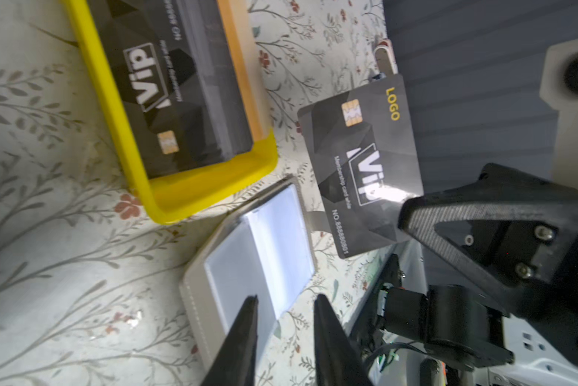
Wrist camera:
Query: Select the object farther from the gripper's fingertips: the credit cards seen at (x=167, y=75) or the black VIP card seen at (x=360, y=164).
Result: the credit cards
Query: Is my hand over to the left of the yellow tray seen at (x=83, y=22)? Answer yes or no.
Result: no
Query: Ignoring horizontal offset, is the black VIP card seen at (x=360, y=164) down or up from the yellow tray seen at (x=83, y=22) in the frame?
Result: down
